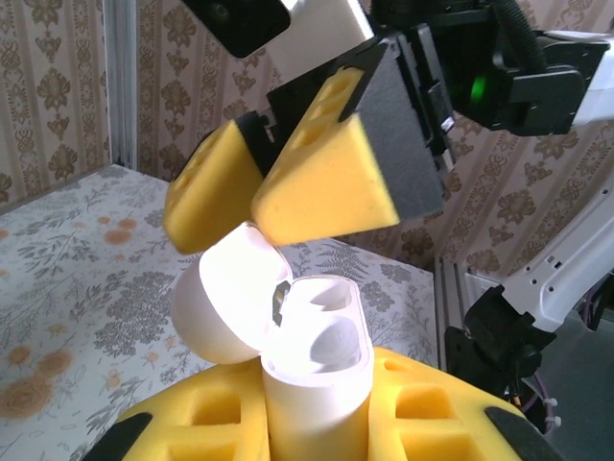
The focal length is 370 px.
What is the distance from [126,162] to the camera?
2.795 feet

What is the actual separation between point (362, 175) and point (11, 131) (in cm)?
71.3

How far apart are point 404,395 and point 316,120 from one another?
8.0 cm

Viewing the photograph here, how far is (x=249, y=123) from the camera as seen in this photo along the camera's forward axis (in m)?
0.17

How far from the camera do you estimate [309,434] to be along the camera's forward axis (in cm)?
6.4

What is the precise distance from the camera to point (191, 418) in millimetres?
65

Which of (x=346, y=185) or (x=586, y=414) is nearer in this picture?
(x=346, y=185)

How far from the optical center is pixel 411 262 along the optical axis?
806 mm

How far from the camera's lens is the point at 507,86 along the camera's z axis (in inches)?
8.17

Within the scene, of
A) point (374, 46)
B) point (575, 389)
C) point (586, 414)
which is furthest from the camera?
point (575, 389)

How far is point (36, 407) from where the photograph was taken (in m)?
0.36

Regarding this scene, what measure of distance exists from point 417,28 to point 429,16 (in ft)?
0.21

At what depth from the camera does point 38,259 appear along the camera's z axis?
522mm

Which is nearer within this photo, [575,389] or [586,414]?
[586,414]

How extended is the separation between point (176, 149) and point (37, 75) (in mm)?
276

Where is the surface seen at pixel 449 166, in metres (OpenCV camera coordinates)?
(0.060, -0.028, 0.160)

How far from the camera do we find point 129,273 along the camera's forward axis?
543 millimetres

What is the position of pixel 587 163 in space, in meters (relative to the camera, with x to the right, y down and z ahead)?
(0.473, -0.115, 0.631)

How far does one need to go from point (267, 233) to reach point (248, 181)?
0.07 m

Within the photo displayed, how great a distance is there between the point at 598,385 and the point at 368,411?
700mm

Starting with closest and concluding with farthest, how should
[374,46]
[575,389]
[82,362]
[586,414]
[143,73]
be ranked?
[374,46] < [82,362] < [586,414] < [575,389] < [143,73]

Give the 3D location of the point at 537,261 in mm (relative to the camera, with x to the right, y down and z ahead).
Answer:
(257, 35, 419)

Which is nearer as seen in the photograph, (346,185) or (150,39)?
(346,185)
